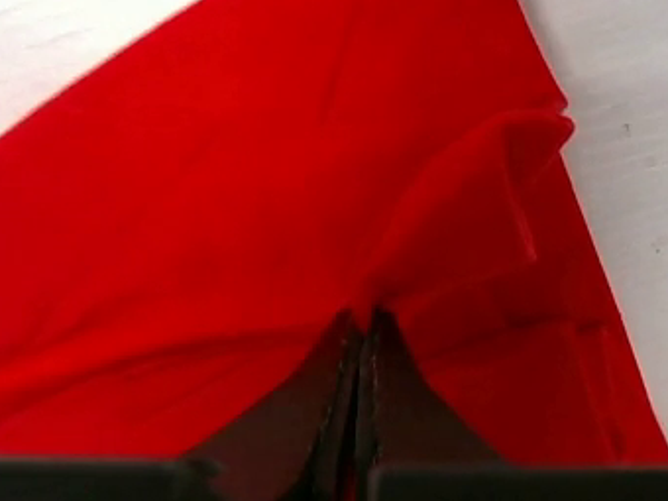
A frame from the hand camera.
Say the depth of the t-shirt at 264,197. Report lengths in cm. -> 19.8 cm
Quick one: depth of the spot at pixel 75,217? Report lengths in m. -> 0.207 m
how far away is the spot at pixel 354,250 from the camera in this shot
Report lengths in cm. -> 19.9 cm
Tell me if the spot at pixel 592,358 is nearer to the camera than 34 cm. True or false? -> true
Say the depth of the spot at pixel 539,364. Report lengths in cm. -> 19.4 cm
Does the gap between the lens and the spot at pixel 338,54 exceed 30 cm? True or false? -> false
